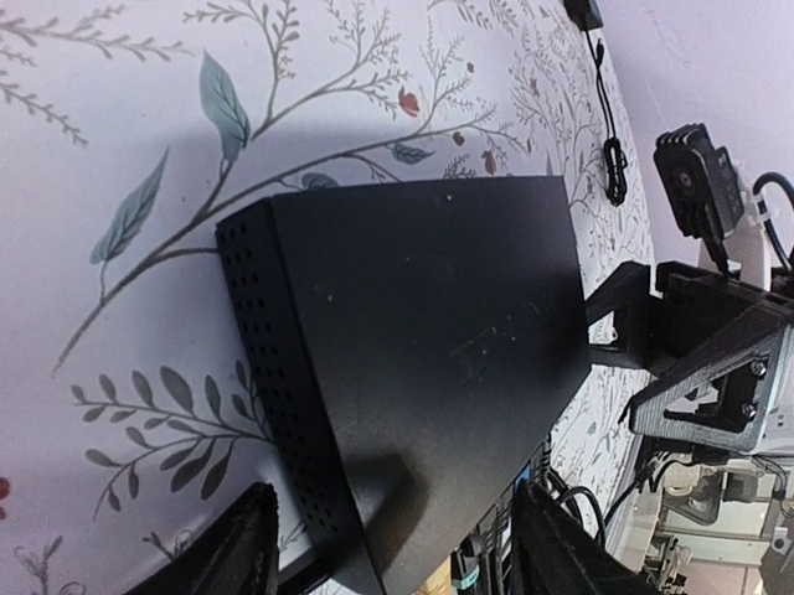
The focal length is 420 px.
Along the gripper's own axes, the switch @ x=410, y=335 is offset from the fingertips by 0.1in to the right, 1.4in up and 0.8in forward.
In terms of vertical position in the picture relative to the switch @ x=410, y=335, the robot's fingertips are further down.
